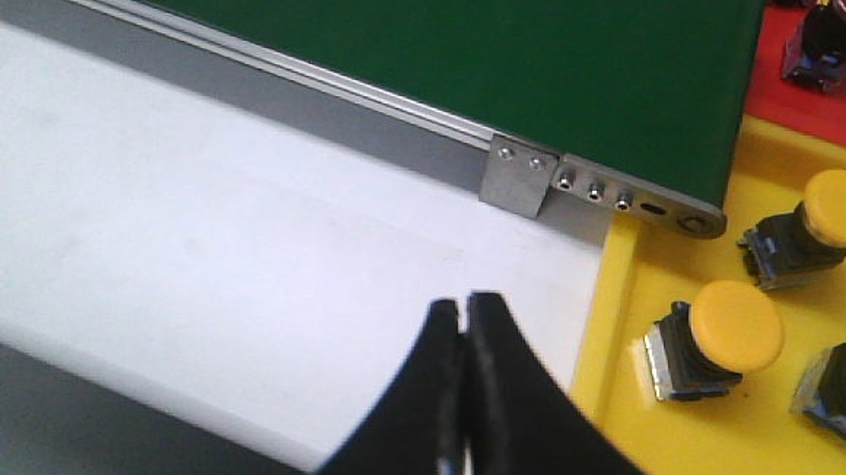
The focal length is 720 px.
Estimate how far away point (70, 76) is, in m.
0.414
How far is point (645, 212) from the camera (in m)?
0.339
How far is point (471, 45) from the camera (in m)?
0.359
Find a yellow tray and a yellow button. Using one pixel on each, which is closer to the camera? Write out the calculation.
Yellow tray: at (744, 458), depth ≈ 33.9 cm
Yellow button: at (737, 327), depth ≈ 29.3 cm
Compare the depths: 29.3 < 33.9
Closer to the camera: yellow button
